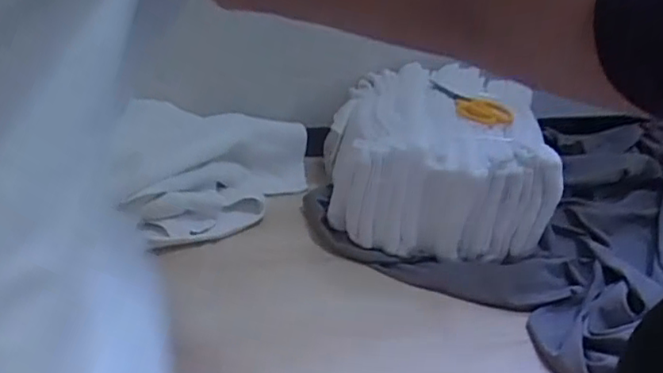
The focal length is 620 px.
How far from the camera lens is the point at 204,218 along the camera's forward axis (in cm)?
100.6

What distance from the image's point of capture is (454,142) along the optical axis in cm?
90.5

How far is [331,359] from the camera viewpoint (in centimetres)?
78.2

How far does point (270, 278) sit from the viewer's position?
92.5 centimetres

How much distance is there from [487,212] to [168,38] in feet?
2.216

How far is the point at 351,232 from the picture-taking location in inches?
37.74

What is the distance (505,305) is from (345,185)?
288 millimetres

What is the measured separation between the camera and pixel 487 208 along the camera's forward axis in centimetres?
88.3

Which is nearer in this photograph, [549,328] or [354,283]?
[549,328]

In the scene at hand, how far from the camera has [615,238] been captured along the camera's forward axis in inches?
39.13

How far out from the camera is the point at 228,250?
97.2 centimetres

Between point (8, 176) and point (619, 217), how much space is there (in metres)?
0.945

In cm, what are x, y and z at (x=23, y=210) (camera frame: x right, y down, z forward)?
(-21.6, 1.7, 43.3)

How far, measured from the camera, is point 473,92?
102.7 centimetres

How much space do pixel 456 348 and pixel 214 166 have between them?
1.641ft

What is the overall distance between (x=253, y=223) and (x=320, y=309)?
0.234 metres

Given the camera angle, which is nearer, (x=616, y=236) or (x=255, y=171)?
(x=616, y=236)

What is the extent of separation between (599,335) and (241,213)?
571 mm

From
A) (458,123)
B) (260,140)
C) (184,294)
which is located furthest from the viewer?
(260,140)

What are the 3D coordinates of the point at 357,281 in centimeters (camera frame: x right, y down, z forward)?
(3.9, 14.2, 92.4)

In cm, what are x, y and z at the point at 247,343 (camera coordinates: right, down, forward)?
(-10.6, 19.9, 78.4)

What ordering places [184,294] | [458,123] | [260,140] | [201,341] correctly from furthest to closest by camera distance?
[260,140] > [458,123] > [184,294] > [201,341]
